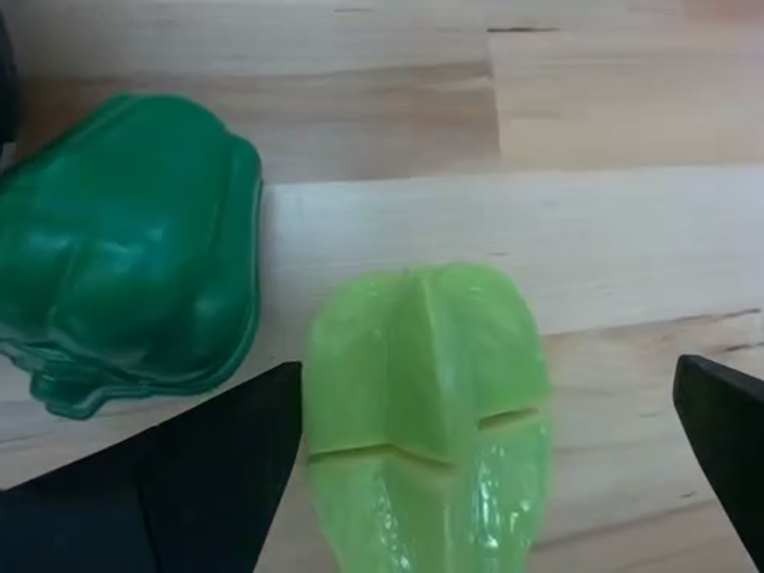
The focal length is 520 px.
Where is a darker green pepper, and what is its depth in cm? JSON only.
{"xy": [109, 247], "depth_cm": 7.7}
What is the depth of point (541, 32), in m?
0.14
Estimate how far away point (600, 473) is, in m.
0.14
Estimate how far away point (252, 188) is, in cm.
10.1
